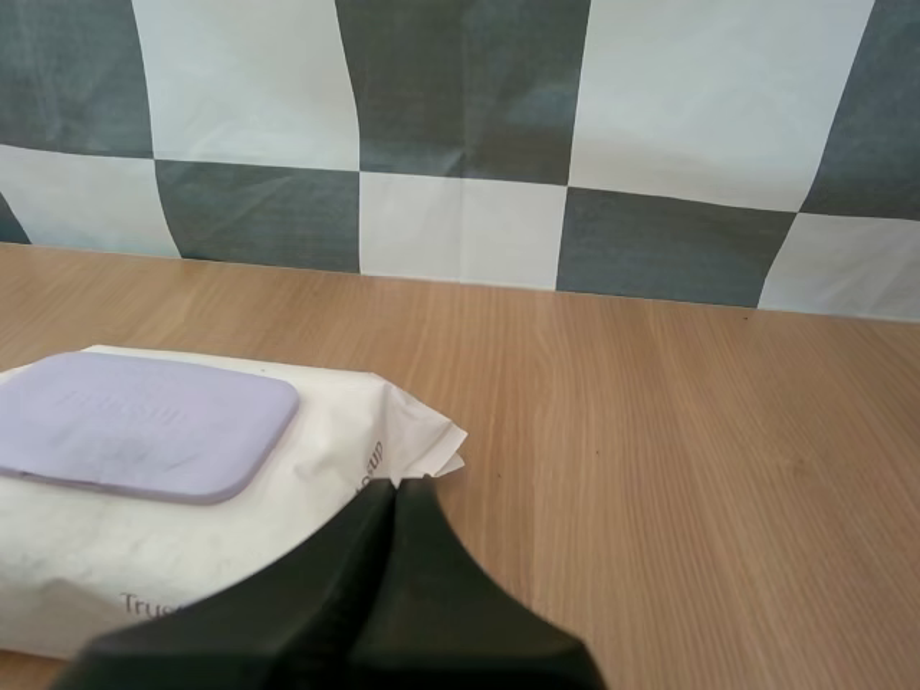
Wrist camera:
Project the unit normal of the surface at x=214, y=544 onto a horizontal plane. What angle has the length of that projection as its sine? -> 11°
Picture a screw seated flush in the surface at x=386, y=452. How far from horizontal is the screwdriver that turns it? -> 22°
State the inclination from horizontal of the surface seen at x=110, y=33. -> 86°
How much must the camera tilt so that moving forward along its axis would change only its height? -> 55°
